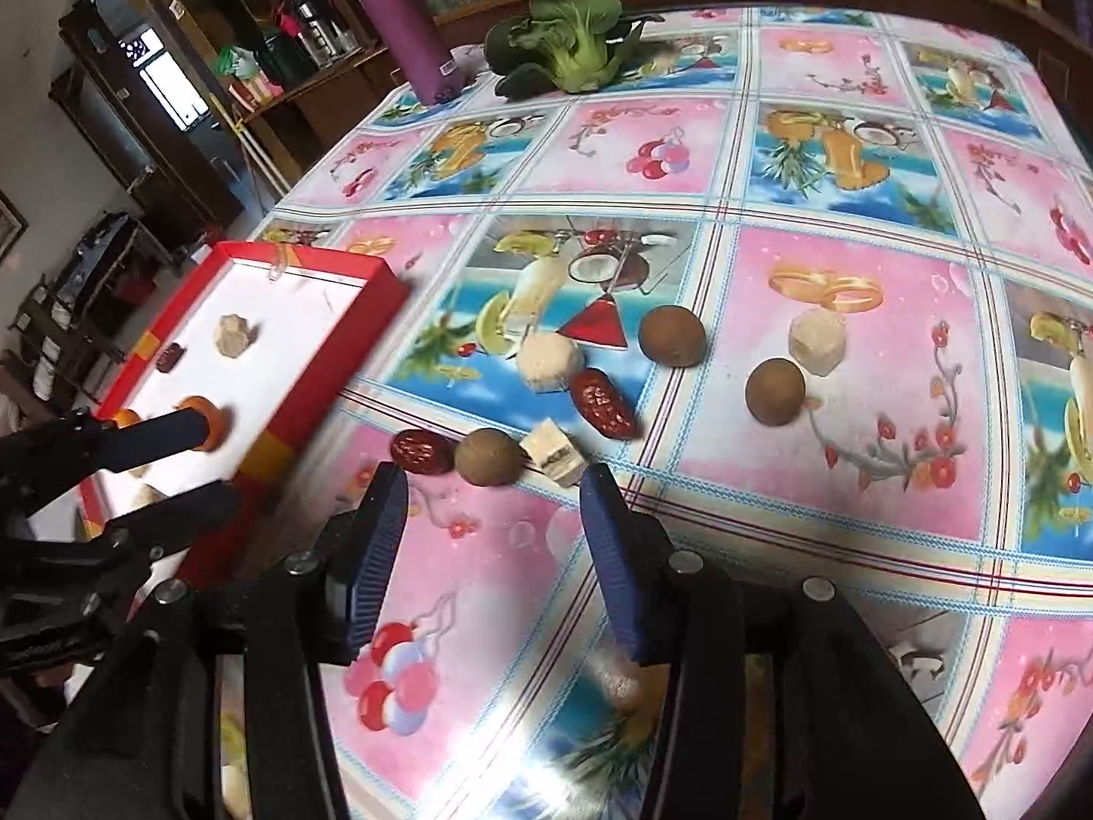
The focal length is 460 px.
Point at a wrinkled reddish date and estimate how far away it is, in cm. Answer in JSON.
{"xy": [596, 399], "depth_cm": 15.5}
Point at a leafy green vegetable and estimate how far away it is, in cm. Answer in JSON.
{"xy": [572, 42], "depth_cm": 30.2}
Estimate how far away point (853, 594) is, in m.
0.09
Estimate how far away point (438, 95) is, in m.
0.46
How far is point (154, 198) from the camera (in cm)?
317.0
